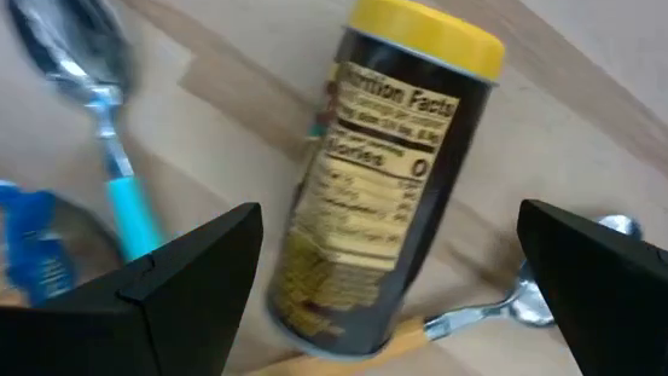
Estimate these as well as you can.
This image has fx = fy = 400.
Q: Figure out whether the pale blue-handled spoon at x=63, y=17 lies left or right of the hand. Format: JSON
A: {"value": "left"}
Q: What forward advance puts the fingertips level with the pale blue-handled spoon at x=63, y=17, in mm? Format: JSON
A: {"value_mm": 49}
